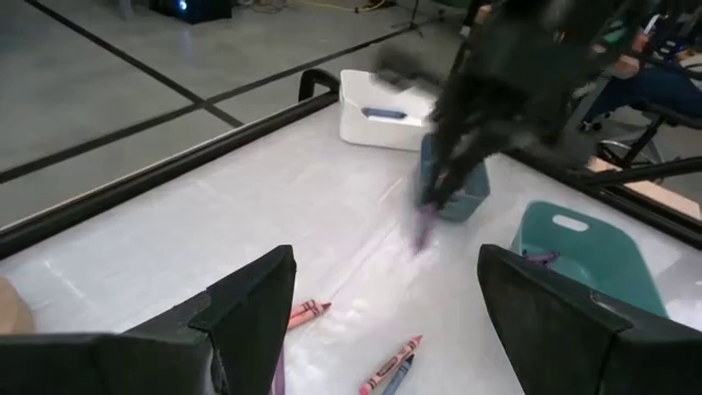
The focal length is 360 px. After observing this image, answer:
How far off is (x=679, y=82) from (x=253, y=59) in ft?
7.962

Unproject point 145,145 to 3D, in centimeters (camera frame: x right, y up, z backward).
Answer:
(-94.6, 24.9, -159.9)

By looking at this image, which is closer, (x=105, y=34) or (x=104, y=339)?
(x=104, y=339)

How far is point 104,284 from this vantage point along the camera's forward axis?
0.365 metres

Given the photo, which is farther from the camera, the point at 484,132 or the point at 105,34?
the point at 105,34

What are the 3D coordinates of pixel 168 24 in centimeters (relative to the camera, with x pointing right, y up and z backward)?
(-139.7, 132.1, -264.8)

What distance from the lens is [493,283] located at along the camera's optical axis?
3.82 inches

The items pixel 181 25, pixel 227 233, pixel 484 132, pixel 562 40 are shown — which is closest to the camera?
pixel 562 40

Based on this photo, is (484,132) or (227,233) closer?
(484,132)

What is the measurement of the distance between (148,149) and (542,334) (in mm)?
1800

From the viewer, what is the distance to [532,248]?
54.1cm

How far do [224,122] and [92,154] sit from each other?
59.7cm

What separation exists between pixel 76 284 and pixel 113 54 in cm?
238.4

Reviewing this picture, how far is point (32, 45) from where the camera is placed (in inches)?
80.92

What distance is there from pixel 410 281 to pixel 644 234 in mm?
495

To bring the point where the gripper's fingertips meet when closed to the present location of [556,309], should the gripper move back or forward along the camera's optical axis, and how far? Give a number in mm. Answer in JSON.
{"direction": "back", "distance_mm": 38}

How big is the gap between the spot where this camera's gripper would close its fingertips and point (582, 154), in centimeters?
25.8

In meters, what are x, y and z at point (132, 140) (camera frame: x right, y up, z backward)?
(-1.007, 0.269, -1.600)

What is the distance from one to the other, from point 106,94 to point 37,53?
61.2cm

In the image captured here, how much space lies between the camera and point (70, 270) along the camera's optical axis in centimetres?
37.0

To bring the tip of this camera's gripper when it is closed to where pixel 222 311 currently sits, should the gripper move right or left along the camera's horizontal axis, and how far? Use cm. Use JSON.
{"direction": "left", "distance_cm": 3.5}

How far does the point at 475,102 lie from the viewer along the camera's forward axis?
0.265 m

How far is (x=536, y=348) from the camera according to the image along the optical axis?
0.078 m

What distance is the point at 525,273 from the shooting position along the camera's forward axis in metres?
0.084

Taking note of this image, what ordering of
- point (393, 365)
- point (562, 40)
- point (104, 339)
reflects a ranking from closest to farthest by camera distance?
point (104, 339) → point (562, 40) → point (393, 365)

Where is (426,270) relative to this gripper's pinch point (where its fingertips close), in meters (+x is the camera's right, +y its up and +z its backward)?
(0.085, -0.074, -0.360)

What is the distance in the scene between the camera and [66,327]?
0.325m
